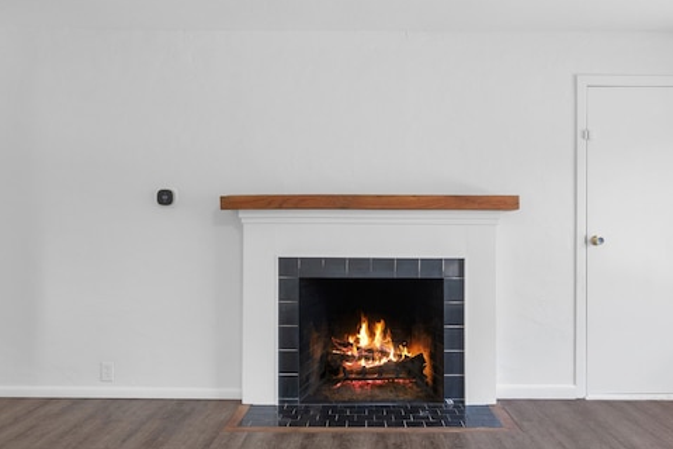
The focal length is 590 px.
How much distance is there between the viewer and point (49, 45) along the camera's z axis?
154 inches

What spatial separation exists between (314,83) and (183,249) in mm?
1346

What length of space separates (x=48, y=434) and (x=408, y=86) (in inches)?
113

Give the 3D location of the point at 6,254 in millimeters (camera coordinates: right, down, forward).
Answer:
(-2089, 191, 3876)

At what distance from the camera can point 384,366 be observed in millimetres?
4012

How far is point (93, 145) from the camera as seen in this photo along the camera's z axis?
3870 mm

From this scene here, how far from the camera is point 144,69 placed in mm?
3864

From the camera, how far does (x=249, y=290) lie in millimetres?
3678

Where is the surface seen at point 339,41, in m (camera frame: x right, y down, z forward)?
(0.02, -1.16, 3.79)

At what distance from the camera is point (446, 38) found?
12.3 ft

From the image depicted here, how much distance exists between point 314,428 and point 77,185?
7.06 feet

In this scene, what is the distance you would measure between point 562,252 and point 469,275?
64 centimetres

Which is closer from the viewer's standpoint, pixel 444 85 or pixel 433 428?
pixel 433 428

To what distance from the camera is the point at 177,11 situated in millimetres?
3557

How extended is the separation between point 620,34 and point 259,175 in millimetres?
2478

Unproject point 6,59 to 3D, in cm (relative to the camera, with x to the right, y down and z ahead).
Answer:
(-208, -104, 391)

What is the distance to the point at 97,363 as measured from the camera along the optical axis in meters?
3.82

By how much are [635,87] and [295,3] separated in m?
2.19

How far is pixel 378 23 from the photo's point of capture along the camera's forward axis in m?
3.64
